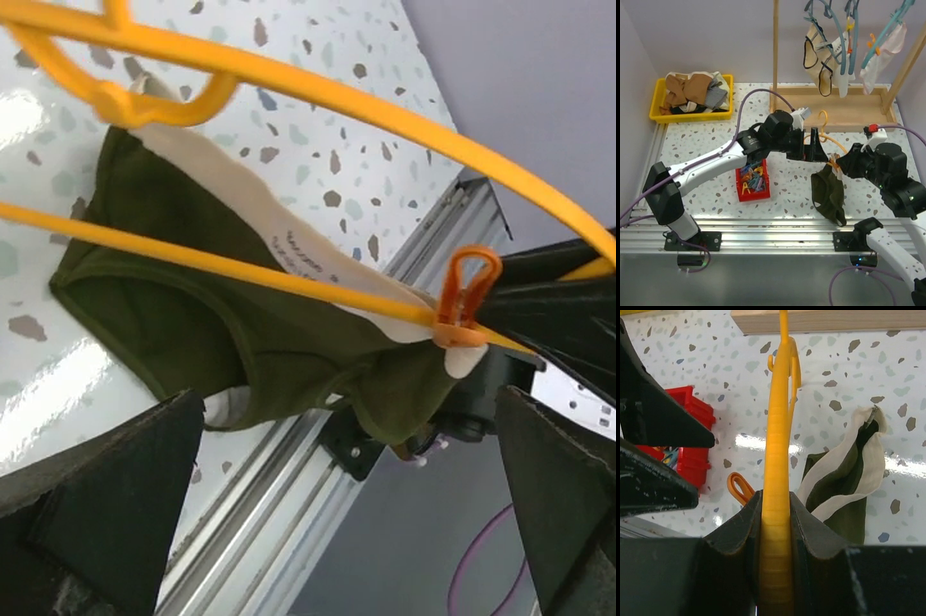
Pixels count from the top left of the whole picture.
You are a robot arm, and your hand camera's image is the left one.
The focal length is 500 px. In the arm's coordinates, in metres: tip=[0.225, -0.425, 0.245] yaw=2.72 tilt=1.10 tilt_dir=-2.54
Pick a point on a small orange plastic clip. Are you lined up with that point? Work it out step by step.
Small orange plastic clip: at (462, 297)
Where the gripper would land if lowered vertically: (92, 355)
Gap right in the image ≈ 0.048 m
Gap up in the image ≈ 0.030 m
Image right, in the arm's axes = (cos(yaw), sin(yaw)) = (cos(2.72), sin(2.72)) = (-0.912, 0.409)
Image up, in the arm's axes = (-sin(yaw), cos(yaw)) = (-0.409, -0.912)
Move = gap right × image right + gap up × image up = 0.048 × (-0.912, 0.409) + 0.030 × (-0.409, -0.912) = (-0.056, -0.008) m
Target = tip + move = (0.225, -0.425) + (-0.056, -0.008) = (0.169, -0.433) m
Distance to move = √((-0.056)² + (-0.008)²) = 0.057 m
Lined up (within 0.02 m)? 0.057 ≥ 0.02, so no
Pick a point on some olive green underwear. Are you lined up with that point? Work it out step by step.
Olive green underwear: at (190, 309)
Where the gripper would land if lowered vertically: (92, 355)
Gap right in the image ≈ 0.059 m
Gap up in the image ≈ 0.031 m
Image right, in the arm's axes = (cos(yaw), sin(yaw)) = (cos(2.72), sin(2.72)) = (-0.912, 0.409)
Image up, in the arm's axes = (-sin(yaw), cos(yaw)) = (-0.409, -0.912)
Move = gap right × image right + gap up × image up = 0.059 × (-0.912, 0.409) + 0.031 × (-0.409, -0.912) = (-0.066, -0.004) m
Target = tip + move = (0.225, -0.425) + (-0.066, -0.004) = (0.159, -0.429) m
Distance to move = √((-0.066)² + (-0.004)²) = 0.066 m
Lined up (within 0.02 m)? 0.066 ≥ 0.02, so no
